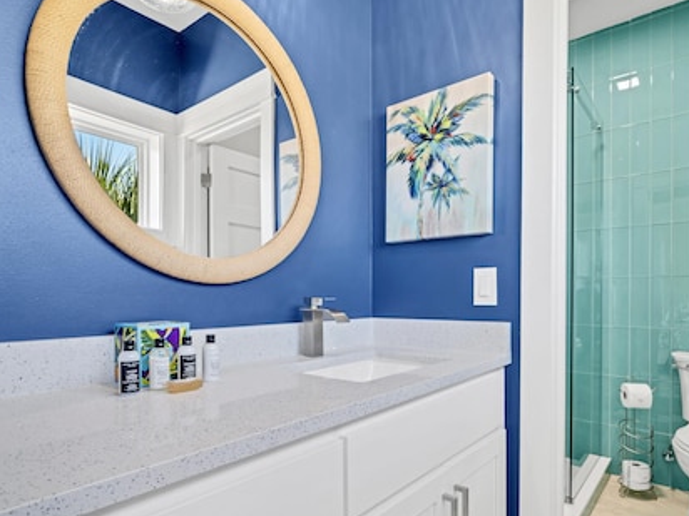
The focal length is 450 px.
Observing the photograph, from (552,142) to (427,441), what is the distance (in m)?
0.95

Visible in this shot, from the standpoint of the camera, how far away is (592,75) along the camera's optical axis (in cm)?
265

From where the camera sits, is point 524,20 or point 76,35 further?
point 524,20

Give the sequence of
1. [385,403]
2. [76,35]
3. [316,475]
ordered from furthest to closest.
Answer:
[76,35] > [385,403] > [316,475]

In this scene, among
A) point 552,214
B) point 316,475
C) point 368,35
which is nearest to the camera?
point 316,475

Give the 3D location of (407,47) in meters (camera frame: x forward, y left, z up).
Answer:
(1.76, -0.25, 0.79)

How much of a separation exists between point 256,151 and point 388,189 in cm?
52

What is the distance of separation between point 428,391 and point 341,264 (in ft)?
2.51

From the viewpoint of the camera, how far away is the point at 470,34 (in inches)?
62.2

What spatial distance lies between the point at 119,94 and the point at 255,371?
2.53 ft

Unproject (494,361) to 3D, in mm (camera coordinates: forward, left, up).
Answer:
(1287, -449, -311)

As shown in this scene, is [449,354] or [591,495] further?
[591,495]

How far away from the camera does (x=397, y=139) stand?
1715mm

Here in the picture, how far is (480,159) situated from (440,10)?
0.60 m

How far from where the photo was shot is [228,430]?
67 centimetres

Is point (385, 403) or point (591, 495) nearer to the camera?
point (385, 403)

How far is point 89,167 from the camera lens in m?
1.08

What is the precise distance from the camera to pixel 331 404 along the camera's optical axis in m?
0.80

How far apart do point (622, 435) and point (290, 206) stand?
2.31 meters

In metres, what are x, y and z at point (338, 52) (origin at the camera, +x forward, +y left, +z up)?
(1.76, 0.01, 0.76)

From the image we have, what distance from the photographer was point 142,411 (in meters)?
0.80

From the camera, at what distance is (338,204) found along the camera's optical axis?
1704 millimetres

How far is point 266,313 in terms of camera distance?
143 cm
